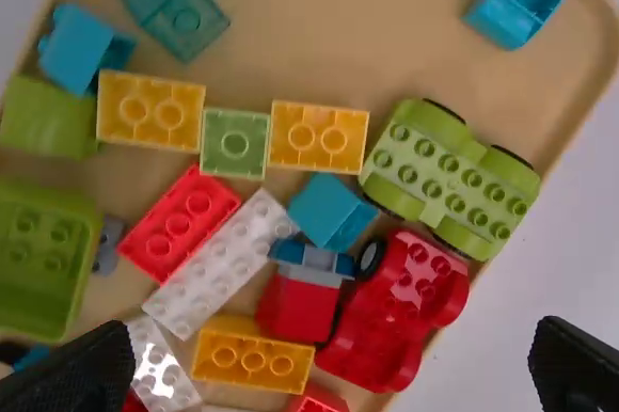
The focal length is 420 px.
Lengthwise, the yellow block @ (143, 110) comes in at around 0.047 metres.
